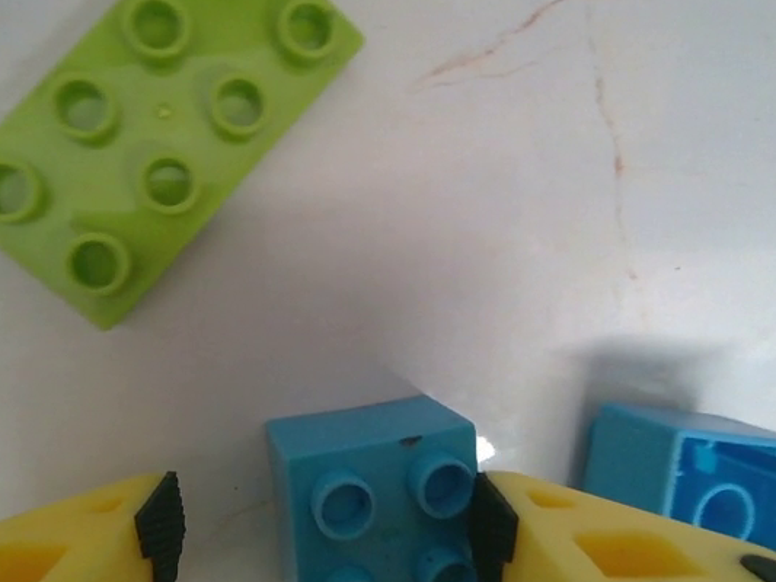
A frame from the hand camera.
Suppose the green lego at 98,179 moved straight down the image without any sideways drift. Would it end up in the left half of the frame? Yes
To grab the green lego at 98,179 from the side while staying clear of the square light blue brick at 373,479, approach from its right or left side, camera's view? Left
